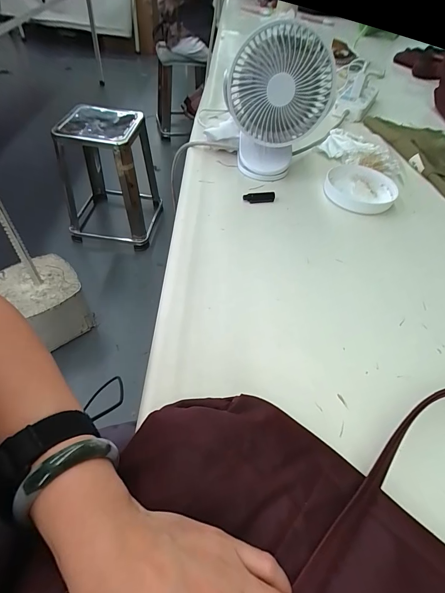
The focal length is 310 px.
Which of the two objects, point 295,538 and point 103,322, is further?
point 103,322

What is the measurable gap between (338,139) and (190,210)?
0.358 metres

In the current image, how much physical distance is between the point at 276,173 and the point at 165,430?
43.5 centimetres

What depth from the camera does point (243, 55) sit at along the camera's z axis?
1.397 feet

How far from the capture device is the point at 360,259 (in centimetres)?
42.2

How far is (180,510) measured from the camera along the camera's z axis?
0.681 ft

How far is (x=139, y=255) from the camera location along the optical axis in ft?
4.502

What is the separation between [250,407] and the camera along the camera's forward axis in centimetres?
24.8

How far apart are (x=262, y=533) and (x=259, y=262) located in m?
0.283

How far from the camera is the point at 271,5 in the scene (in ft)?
4.490

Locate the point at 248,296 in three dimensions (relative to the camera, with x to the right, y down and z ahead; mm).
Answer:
(30, 0, 365)

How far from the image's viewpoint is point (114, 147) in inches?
45.24

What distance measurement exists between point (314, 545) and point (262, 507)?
0.132 feet

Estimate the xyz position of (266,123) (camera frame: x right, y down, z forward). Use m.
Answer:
(0.067, -0.263, 0.478)

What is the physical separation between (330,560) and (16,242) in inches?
38.53

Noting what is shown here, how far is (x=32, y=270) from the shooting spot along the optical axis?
3.318ft

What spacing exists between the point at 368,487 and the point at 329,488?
3.0 centimetres

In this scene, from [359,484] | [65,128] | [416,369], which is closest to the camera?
[359,484]

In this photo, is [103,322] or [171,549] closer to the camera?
[171,549]

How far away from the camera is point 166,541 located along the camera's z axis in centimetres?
17.9

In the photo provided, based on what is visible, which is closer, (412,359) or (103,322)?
(412,359)

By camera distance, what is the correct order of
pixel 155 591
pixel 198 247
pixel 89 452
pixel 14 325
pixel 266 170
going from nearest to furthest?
pixel 155 591, pixel 89 452, pixel 14 325, pixel 198 247, pixel 266 170

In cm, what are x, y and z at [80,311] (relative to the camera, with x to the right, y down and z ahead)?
(-48.6, 5.0, 108.1)
